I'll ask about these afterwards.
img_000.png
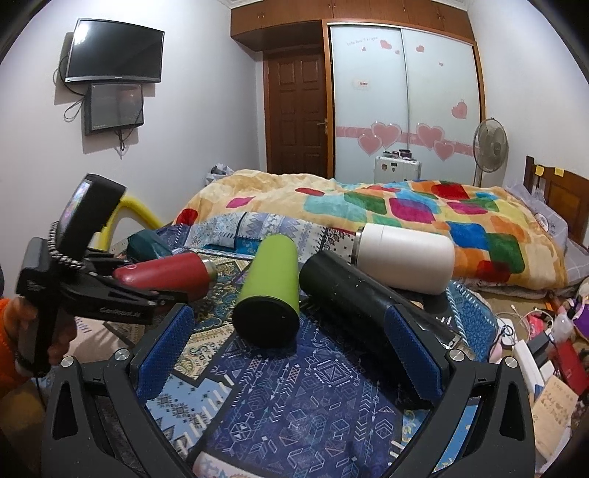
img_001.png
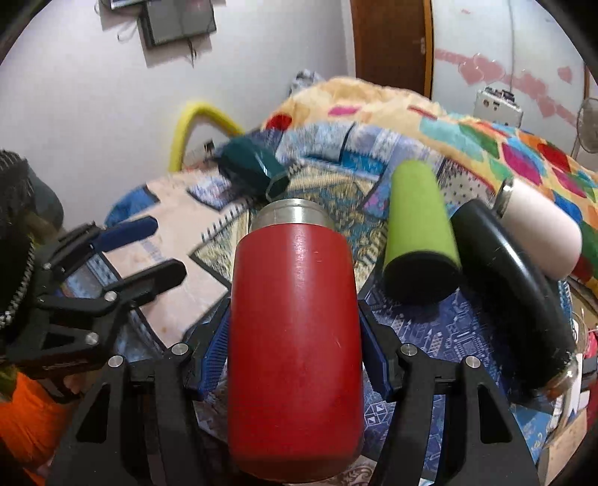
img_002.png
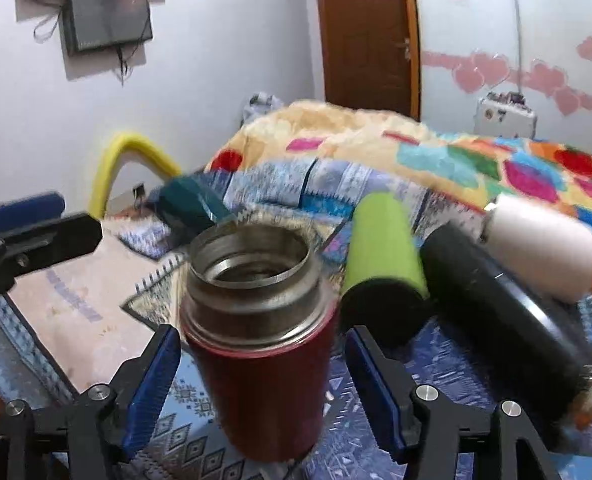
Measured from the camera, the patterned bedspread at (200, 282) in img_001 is 22.1 cm away.
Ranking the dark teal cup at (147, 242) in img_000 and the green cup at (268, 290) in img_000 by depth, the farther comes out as the dark teal cup.
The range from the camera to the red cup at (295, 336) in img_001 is 7.5 cm.
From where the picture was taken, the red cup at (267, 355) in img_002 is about 9.0 cm away.
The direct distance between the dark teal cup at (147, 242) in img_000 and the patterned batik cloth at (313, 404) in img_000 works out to 32.4 cm.
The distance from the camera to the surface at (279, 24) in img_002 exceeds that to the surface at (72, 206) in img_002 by 96.5 cm.
